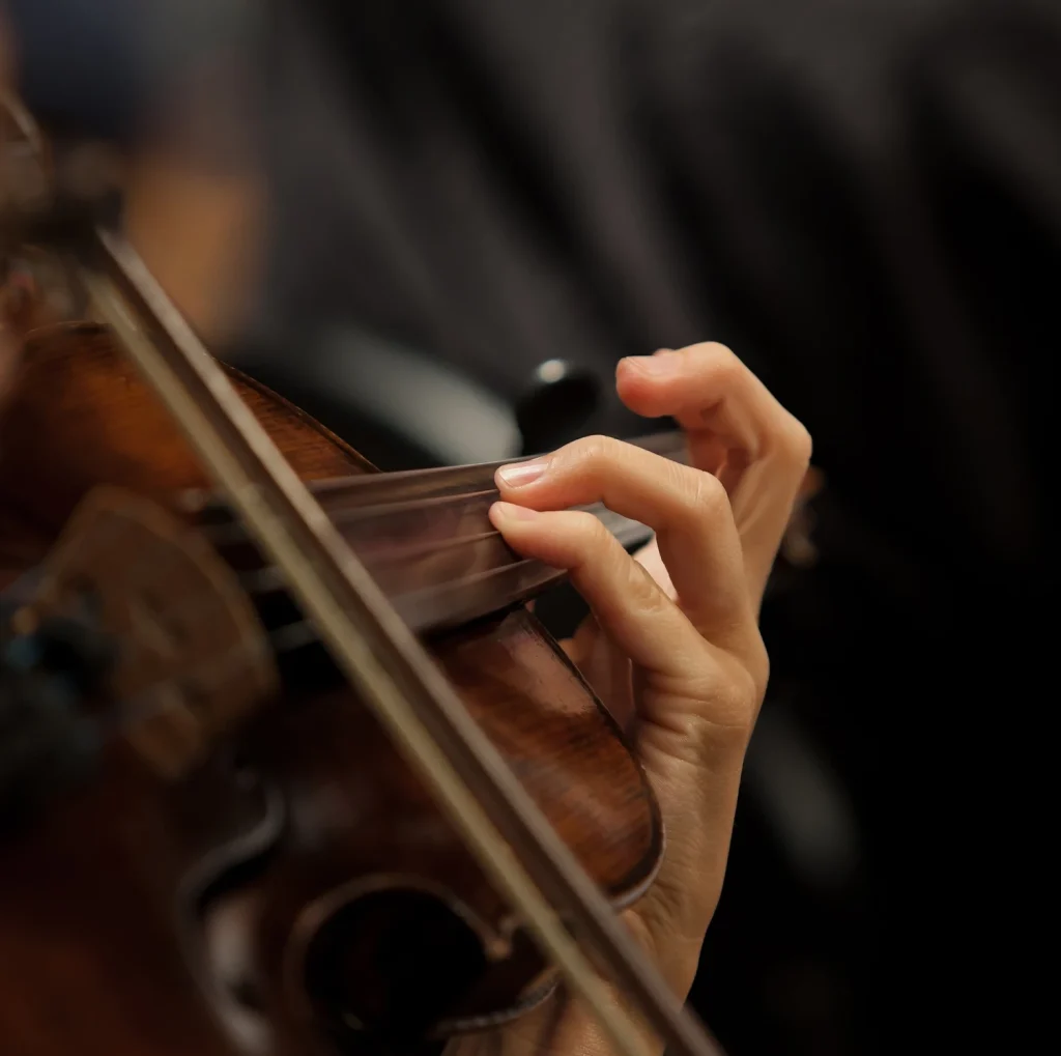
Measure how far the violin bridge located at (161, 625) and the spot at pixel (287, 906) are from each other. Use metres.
0.048 m
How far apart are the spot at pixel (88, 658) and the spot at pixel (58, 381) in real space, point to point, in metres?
0.059 m
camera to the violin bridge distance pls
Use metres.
0.171 m
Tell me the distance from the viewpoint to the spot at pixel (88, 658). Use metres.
0.169 m
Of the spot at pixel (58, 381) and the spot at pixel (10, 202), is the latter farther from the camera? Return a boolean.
false
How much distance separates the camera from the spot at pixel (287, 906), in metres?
0.184 m
